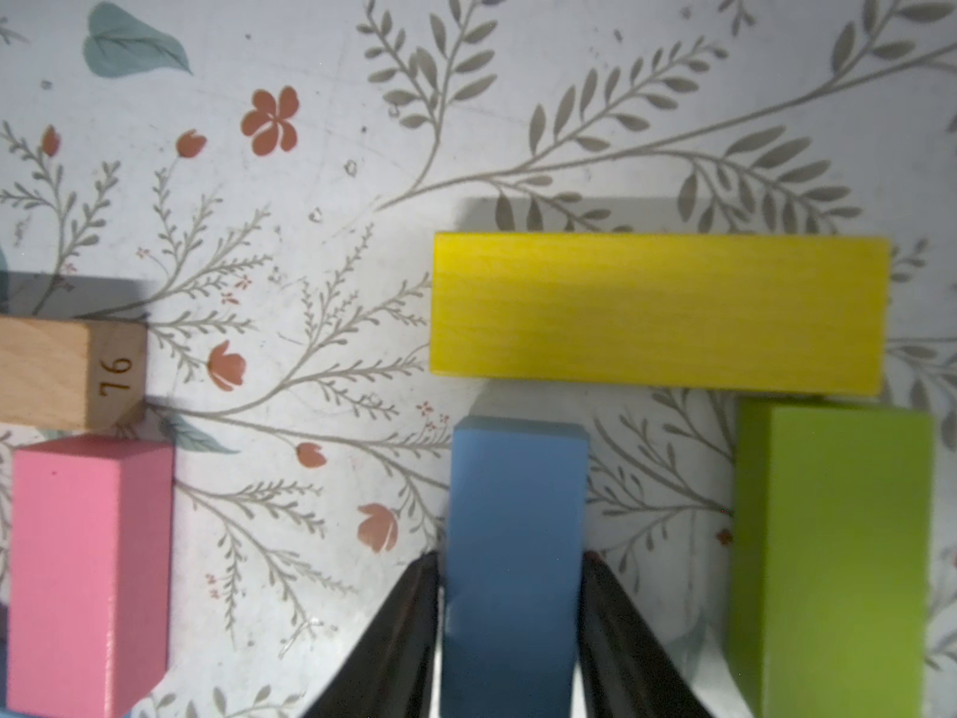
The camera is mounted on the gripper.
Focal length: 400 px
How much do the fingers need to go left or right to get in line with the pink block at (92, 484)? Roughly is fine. Left by 10 centimeters
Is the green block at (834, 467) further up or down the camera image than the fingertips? Up
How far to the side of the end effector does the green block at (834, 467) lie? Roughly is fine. Right by 6 centimeters
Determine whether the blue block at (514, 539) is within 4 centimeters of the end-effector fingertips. Yes
